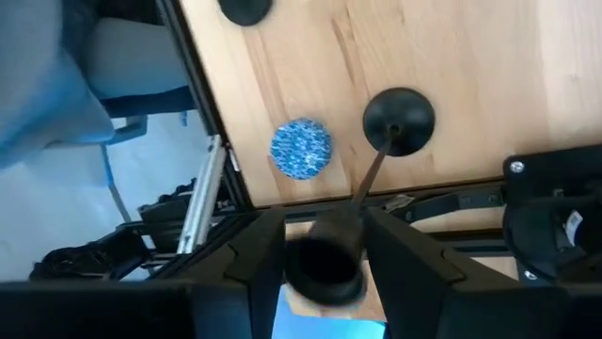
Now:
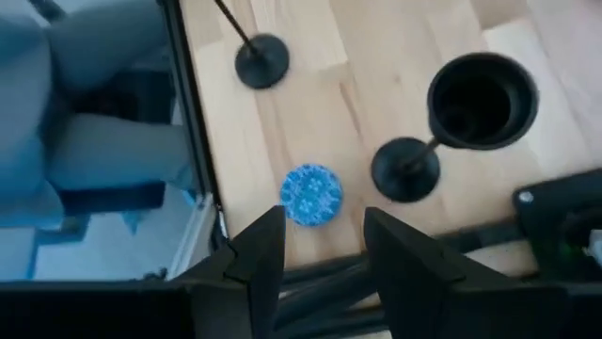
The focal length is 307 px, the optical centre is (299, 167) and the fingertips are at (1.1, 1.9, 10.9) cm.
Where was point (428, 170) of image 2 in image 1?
[420, 126]
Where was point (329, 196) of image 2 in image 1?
[315, 155]
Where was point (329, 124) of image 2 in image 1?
[321, 68]
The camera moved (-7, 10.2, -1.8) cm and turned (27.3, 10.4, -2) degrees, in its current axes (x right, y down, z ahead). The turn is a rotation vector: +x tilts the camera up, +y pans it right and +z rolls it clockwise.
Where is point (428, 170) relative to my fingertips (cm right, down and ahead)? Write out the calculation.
Same point in image 1: (420, 126)
Lens distortion: small
Corrected for the turn = (420, 126) rotated by (-27.3, -10.4, 2) degrees = (362, 279)
Parallax in y = 279 − 170 = 109 px
Pixels from centre = 279 − 167 = 112 px
Depth = (focal length × move down − pixels from centre × move ahead) / parallax = (307 × 10.2 − 112 × (-1.8)) / 109 = (3131.4 − (-201.6)) / 109 = 3333 / 109 = 30.6 cm
Right of the camera = (x − centre x) × depth / focal length = (428 − 299) × 30.6 / 307 = 12.9 cm
Down from the camera = (y − centre y) × depth / focal length = (170 − 167) × 30.6 / 307 = 0.3 cm
From the fingertips = (right, down, depth) − fingertips = (12.9, 0.3, 30.6) − (1.1, 1.9, 10.9) = (11.8, -1.6, 19.7) cm
Is that point where the fingertips would close? no
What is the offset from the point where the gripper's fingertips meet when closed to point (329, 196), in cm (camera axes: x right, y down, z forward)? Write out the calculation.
Same point in image 1: (315, 155)
Lens distortion: small
Corrected for the turn = (315, 155) rotated by (-27.3, -10.4, 2) degrees = (254, 311)
Parallax in y = 311 − 196 = 115 px
Pixels from centre = 311 − 167 = 144 px
Depth = (focal length × move down − pixels from centre × move ahead) / parallax = (307 × 10.2 − 144 × (-1.8)) / 115 = (3131.4 − (-259.2)) / 115 = 3390.6 / 115 = 29.5 cm
Right of the camera = (x − centre x) × depth / focal length = (329 − 299) × 29.5 / 307 = 2.9 cm
Down from the camera = (y − centre y) × depth / focal length = (196 − 167) × 29.5 / 307 = 2.8 cm
From the fingertips = (right, down, depth) − fingertips = (2.9, 2.8, 29.5) − (1.1, 1.9, 10.9) = (1.8, 0.9, 18.6) cm
Is that point where the fingertips would close? no
